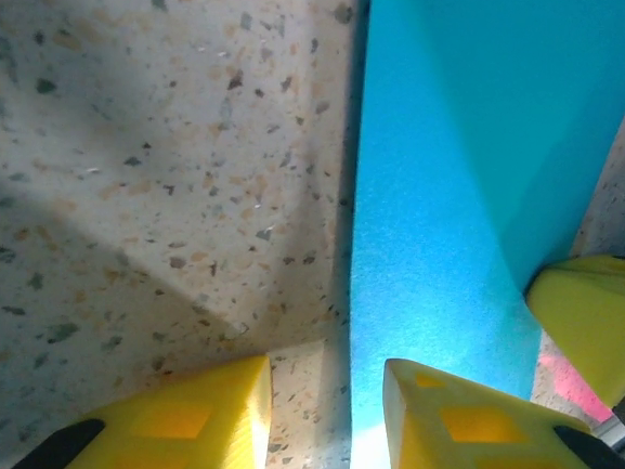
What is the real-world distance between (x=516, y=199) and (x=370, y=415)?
0.074 meters

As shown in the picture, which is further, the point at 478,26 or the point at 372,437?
the point at 372,437

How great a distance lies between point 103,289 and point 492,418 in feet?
0.221

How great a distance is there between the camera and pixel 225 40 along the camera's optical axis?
0.064 metres

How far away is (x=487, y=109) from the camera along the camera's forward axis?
9.9 centimetres

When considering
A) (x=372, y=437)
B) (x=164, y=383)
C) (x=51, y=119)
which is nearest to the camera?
(x=51, y=119)

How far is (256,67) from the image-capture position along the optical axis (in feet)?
0.223

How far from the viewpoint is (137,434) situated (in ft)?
0.206

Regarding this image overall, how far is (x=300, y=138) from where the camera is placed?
0.252 feet

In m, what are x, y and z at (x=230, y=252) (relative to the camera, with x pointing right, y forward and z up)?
(-0.015, 0.078, -0.003)

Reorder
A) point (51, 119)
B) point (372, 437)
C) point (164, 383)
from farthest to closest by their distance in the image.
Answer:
point (372, 437)
point (164, 383)
point (51, 119)

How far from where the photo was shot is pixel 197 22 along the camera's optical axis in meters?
0.061

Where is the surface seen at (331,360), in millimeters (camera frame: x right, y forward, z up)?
(5, 104, -31)

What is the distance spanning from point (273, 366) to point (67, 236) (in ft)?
0.167

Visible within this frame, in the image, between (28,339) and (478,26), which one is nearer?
(28,339)

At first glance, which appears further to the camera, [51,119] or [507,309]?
[507,309]

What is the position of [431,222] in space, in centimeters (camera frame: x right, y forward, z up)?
(2.9, 10.3, 0.3)

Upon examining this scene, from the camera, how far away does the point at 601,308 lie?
4.80 inches

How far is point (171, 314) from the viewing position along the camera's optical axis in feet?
0.252

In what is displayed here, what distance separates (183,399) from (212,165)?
4.0cm

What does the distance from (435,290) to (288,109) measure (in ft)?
0.220

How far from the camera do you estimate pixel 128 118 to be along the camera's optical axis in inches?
2.41

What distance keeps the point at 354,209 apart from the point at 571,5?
0.077 metres
